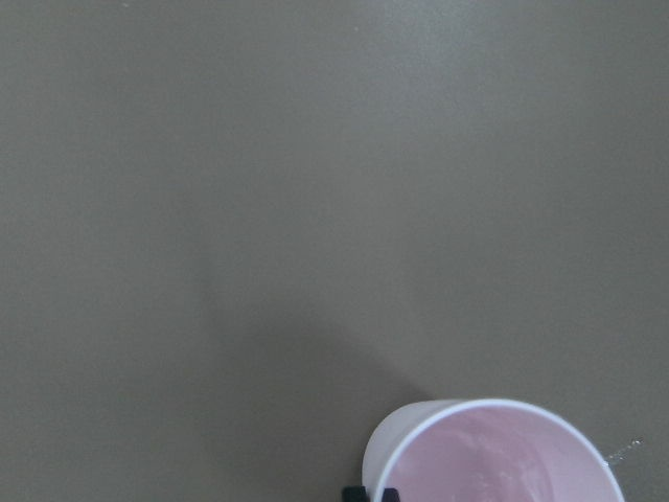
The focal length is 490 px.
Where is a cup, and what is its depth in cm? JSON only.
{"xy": [479, 450], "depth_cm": 21.7}
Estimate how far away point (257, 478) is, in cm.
21.2
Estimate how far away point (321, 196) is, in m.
0.240
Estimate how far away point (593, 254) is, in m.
0.247
